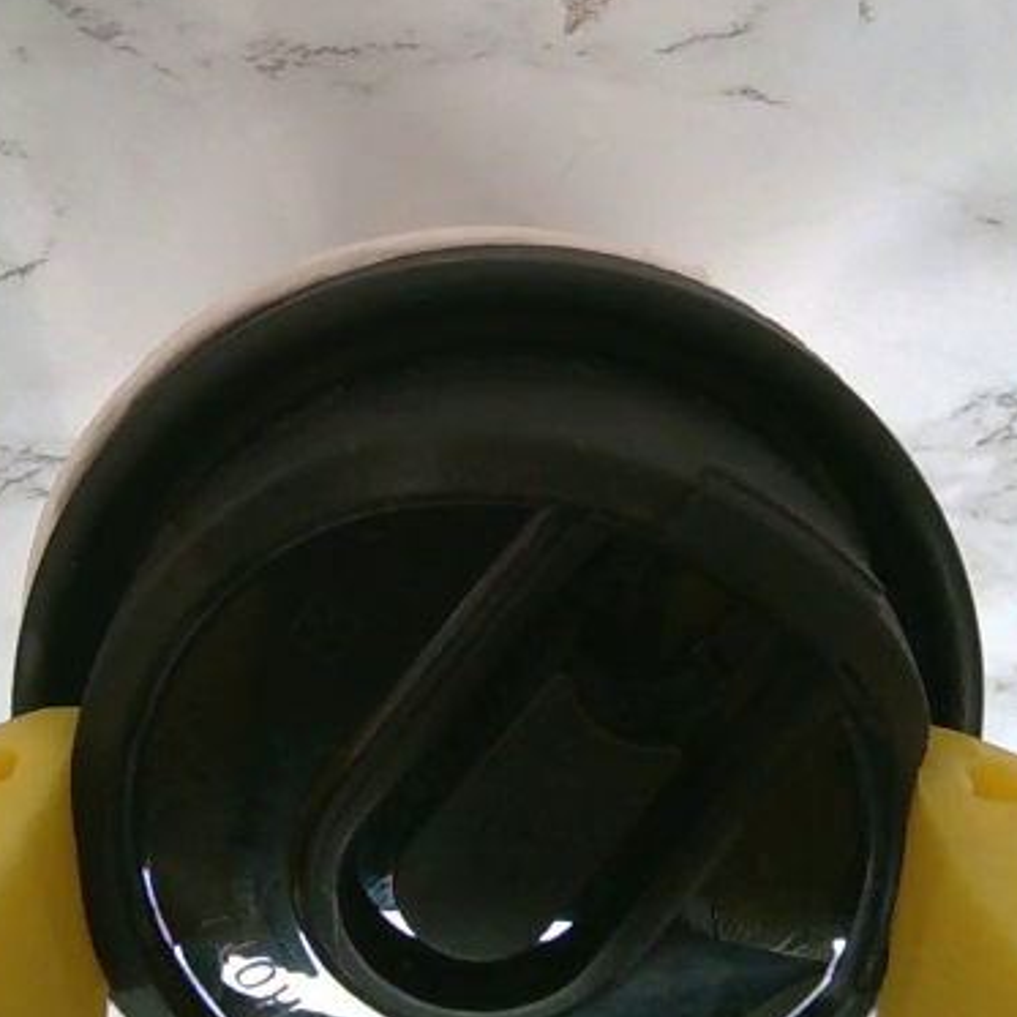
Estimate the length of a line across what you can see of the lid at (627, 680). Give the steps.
Physical size ~ 8.6 cm
Opposite edges: (20, 676), (977, 683)
Size in pixels = sqrt((977 - 20)**2 + (683 - 676)**2) = 957 px
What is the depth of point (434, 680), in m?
0.078
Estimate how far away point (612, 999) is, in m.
0.085
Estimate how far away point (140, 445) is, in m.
0.089
